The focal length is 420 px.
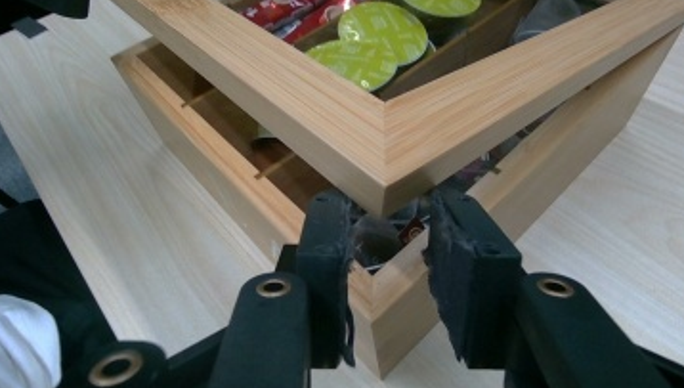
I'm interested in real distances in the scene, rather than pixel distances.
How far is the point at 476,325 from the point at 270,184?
11.9 cm

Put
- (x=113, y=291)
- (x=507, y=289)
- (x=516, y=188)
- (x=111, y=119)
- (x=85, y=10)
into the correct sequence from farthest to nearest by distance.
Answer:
1. (x=111, y=119)
2. (x=113, y=291)
3. (x=85, y=10)
4. (x=516, y=188)
5. (x=507, y=289)

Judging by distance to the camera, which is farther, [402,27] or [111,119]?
[111,119]

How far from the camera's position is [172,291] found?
0.770 feet

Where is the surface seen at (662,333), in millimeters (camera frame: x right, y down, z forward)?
(150, 66, 190)

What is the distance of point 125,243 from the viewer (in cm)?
25.9

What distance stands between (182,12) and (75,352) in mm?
215

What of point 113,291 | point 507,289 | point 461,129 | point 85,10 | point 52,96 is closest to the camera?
point 507,289

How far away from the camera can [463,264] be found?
2.85 inches

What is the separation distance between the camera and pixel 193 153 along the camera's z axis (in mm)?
220

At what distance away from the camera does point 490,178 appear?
0.163 metres

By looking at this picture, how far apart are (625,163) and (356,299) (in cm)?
21.1

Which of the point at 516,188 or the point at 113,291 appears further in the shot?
the point at 113,291

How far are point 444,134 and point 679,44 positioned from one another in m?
0.338

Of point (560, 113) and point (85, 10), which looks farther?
point (85, 10)

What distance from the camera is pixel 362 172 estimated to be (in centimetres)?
8.7

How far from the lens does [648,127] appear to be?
0.874 feet

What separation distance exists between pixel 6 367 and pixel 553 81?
29.3cm

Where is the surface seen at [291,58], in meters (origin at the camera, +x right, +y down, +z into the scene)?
(-0.016, -0.043, 0.131)

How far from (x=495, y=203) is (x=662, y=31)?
127mm

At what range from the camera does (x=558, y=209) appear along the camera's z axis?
0.776 ft

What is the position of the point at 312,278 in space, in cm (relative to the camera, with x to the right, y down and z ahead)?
(-0.5, 1.4, 7.1)

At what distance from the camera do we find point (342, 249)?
0.074 m
